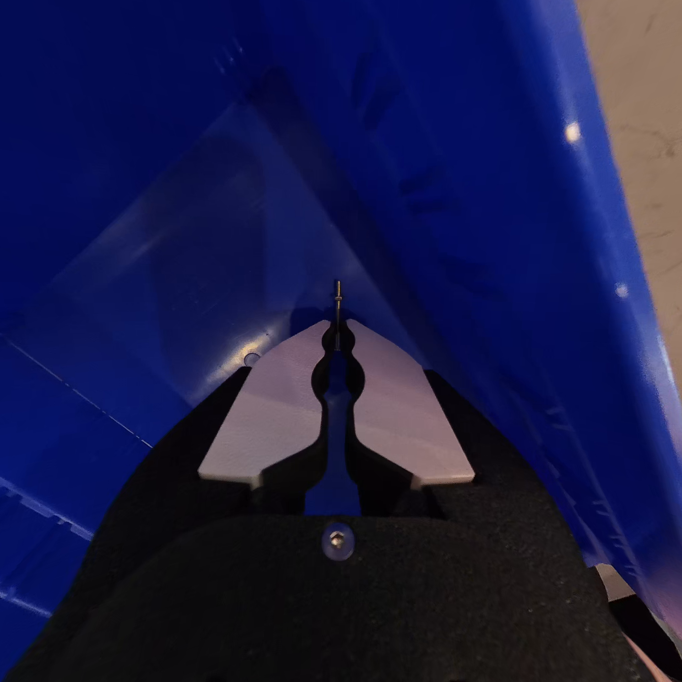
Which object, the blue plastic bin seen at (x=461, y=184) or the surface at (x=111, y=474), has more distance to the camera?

surface at (x=111, y=474)

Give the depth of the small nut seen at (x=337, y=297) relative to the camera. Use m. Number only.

0.139

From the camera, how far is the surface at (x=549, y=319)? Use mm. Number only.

55

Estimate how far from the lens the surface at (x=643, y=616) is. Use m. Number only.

0.278

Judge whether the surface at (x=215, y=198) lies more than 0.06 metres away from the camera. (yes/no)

yes

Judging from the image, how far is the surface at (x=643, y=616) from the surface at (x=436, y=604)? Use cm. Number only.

43.1

